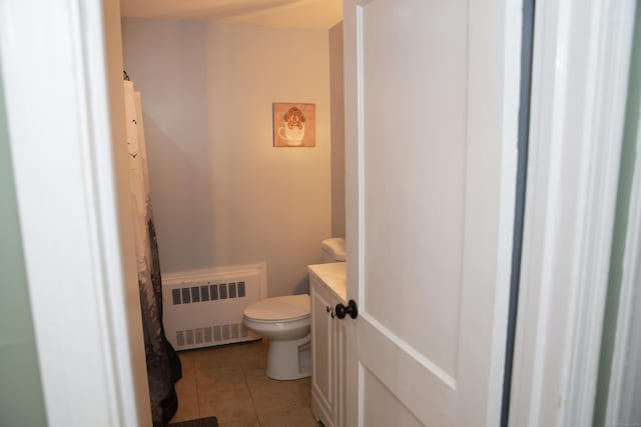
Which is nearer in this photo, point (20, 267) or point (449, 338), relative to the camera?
point (20, 267)

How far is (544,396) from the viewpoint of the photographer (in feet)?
2.52

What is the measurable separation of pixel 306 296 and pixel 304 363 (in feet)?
1.44

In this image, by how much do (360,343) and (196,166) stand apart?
198 cm

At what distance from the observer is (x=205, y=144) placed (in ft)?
9.55

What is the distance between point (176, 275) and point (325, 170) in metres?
1.35

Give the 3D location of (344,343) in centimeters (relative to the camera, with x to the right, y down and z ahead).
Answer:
(10, 56, 174)

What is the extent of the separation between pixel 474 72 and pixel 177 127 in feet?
8.03

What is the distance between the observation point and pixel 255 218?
3082 mm

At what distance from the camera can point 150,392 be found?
2090mm

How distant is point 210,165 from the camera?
9.63 feet

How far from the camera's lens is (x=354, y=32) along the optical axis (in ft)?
4.24

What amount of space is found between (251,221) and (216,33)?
1.35 m

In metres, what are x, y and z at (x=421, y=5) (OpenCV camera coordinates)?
(0.24, -0.49, 0.97)

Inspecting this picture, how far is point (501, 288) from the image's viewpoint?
31.0 inches

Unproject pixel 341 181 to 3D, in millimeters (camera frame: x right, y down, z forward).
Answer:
(152, -237, 3014)

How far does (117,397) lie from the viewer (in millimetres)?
549

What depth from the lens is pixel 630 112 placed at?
705 millimetres

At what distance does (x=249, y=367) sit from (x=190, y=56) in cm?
218

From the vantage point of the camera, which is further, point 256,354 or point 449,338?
point 256,354

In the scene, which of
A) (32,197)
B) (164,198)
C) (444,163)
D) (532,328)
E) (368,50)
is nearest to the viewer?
(32,197)

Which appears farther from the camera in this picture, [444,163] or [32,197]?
[444,163]

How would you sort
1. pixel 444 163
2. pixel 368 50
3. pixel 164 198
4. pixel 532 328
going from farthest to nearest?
pixel 164 198, pixel 368 50, pixel 444 163, pixel 532 328
